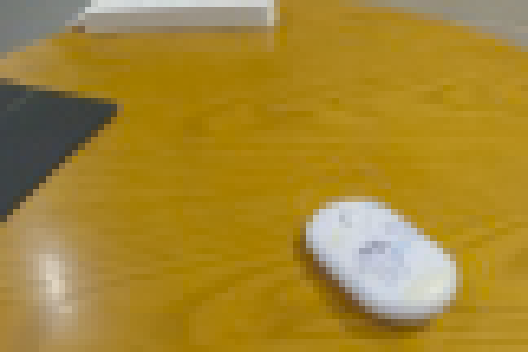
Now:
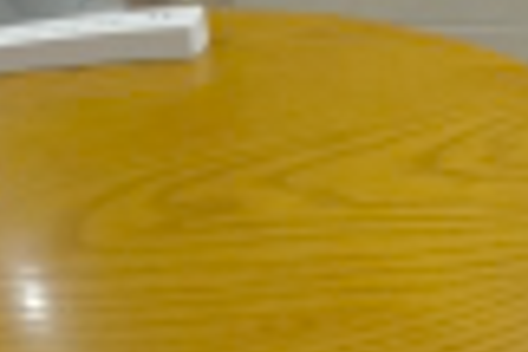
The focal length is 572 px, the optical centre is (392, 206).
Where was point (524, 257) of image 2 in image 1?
[489, 152]
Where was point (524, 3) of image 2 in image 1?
[525, 4]
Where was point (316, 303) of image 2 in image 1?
[359, 166]
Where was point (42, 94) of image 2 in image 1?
[151, 48]
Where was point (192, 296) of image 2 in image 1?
[282, 161]
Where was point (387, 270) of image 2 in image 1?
[403, 152]
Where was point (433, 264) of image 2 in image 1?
[431, 151]
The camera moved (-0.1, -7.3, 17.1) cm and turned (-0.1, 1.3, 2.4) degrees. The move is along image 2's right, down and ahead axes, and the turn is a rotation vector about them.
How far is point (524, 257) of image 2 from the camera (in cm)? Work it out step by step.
Same point in image 1: (489, 152)
Lens distortion: small
Corrected for the turn = (489, 152) rotated by (0.1, -1.3, -2.4) degrees = (473, 147)
Disparity in y = 147 - 257 = -110 px
Pixels from centre = 147 - 206 = -59 px
Depth = (focal length · move down - pixels from centre · move ahead) / disparity = (572 · (-7.3) - (-59) · 17.1) / (-110) = (-4175.6 - (-1008.9)) / (-110) = -3166.7 / (-110) = 28.8 cm
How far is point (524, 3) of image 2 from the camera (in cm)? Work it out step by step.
Same point in image 1: (525, 4)
Lens distortion: too large to triangulate
Depth ≈ 95.3 cm
